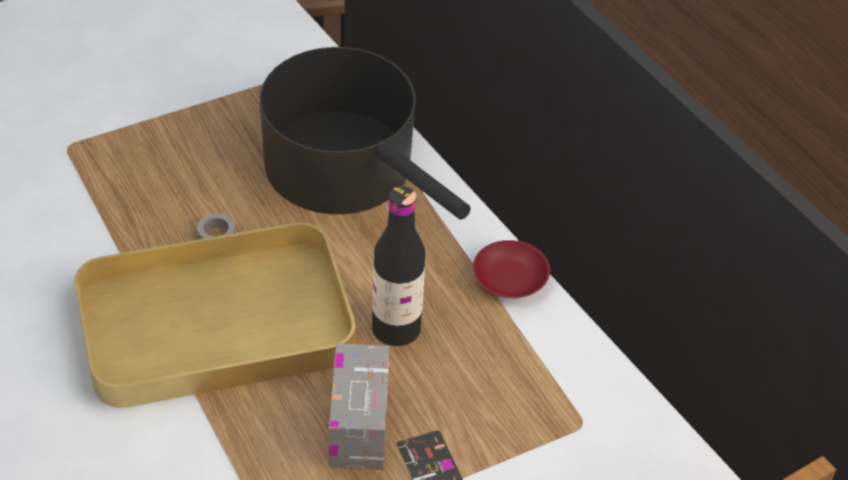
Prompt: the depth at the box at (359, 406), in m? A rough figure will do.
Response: 1.9 m

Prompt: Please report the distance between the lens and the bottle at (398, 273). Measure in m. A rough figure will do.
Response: 1.9 m

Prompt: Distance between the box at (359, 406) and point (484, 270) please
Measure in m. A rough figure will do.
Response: 0.3 m

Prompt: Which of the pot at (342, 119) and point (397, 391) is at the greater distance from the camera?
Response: the pot at (342, 119)

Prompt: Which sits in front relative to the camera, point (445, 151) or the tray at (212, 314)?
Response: the tray at (212, 314)

